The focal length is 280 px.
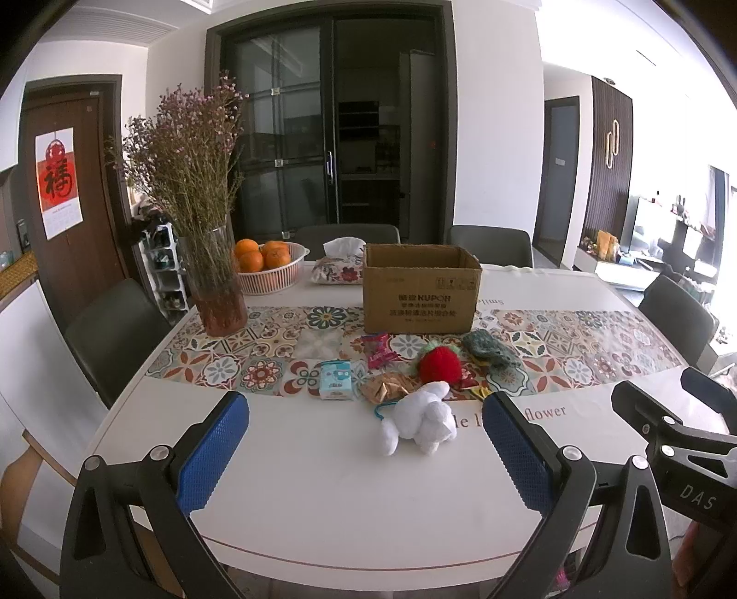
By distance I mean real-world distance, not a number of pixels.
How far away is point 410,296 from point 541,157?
5.353 feet

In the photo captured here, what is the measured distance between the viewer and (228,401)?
0.098m

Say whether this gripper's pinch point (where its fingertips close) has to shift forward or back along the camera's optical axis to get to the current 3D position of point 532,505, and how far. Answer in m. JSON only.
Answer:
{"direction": "back", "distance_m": 0.069}

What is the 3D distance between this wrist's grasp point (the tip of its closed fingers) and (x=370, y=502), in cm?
26.9

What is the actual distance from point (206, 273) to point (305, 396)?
13.02 inches

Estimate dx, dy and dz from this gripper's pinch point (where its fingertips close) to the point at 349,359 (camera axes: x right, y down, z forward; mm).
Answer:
(-30, 55, 411)

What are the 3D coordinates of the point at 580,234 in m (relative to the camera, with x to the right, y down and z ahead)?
(2.317, -0.849, 2.311)

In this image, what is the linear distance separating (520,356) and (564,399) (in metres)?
0.138

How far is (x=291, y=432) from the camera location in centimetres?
39.9

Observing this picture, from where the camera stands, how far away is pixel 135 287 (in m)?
0.740

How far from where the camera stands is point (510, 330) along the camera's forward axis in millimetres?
605

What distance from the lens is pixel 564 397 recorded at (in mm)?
418

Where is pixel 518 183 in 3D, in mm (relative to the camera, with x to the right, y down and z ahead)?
(979, -828, 1475)

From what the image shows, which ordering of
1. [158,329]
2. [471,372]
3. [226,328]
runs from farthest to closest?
1. [158,329]
2. [226,328]
3. [471,372]

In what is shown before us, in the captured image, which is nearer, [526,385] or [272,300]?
[526,385]

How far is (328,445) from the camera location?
1.247ft

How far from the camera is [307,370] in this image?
517mm

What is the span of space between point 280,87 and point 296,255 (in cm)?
134.9

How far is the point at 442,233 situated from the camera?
5.758 ft

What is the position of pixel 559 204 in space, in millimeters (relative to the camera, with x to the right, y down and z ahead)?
(2634, -1473, 2961)

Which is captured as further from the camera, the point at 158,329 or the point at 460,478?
the point at 158,329

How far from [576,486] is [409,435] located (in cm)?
33.7

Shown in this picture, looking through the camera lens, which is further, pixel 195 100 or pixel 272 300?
pixel 272 300

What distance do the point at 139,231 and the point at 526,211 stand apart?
8.644ft

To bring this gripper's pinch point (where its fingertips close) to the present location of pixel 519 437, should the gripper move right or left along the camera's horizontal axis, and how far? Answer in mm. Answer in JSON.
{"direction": "right", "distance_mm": 52}

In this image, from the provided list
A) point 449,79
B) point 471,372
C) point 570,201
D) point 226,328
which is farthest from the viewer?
point 570,201

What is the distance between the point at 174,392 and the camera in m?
0.449
